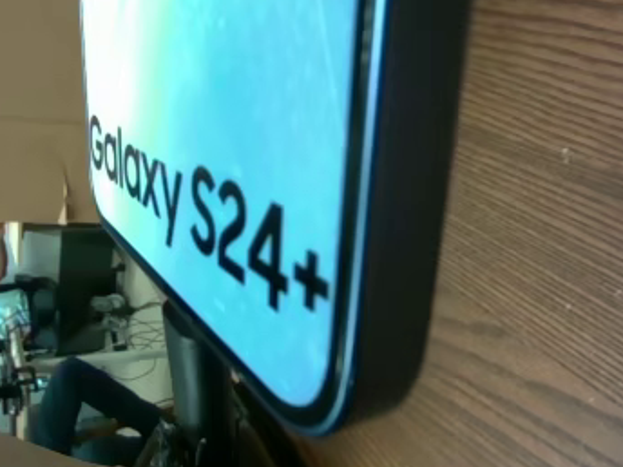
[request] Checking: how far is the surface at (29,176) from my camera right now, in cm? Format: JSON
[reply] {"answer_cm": 75.7}
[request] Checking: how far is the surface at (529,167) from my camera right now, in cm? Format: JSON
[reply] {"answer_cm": 30.9}
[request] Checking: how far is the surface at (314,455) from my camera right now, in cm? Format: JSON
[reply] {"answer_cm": 46.6}
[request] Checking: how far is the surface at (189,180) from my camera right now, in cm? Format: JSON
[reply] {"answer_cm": 6.0}
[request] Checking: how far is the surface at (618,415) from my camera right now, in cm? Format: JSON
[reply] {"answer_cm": 27.3}
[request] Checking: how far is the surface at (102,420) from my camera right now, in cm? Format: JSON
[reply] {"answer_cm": 198.4}
